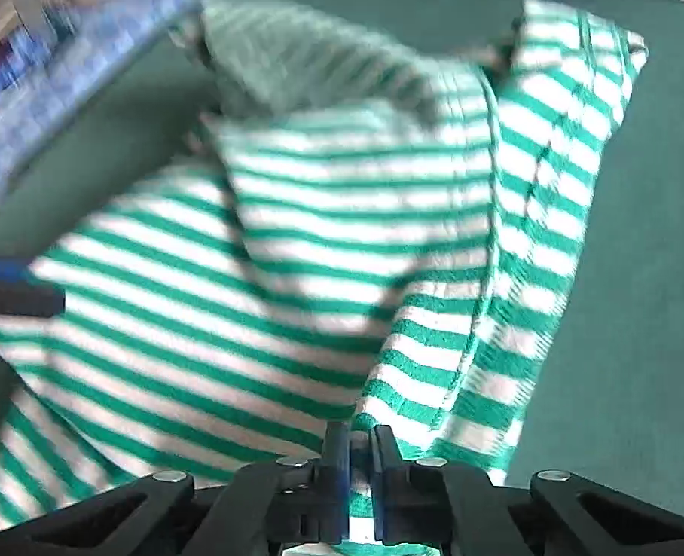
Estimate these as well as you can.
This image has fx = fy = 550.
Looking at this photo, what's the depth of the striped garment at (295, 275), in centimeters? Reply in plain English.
From the viewpoint of this photo, the striped garment at (295, 275) is 22 centimeters away.
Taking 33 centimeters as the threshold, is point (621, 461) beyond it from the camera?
no
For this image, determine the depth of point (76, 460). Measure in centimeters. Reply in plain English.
Looking through the camera, point (76, 460) is about 21 centimeters away.
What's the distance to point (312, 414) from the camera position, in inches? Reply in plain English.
The distance between the lens and point (312, 414) is 8 inches.
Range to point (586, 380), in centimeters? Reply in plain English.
Point (586, 380) appears at a camera distance of 19 centimeters.
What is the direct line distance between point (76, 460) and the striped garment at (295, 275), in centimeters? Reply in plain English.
The distance from point (76, 460) to the striped garment at (295, 275) is 12 centimeters.
